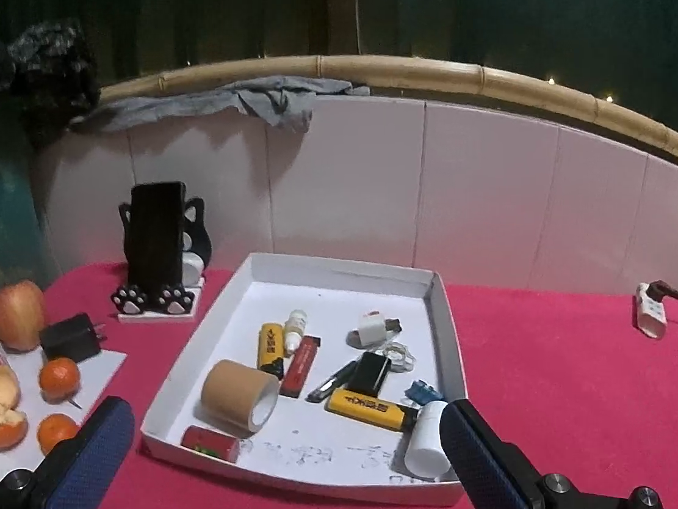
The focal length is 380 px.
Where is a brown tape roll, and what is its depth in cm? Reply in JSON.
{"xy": [240, 403], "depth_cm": 29.0}
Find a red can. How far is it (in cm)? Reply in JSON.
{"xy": [210, 443], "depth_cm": 27.0}
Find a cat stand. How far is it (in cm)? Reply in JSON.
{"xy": [160, 256], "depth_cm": 44.5}
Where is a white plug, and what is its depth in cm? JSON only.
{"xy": [371, 327], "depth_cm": 38.2}
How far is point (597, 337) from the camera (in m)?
0.38
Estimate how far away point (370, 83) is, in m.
0.41
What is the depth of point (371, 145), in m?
0.43
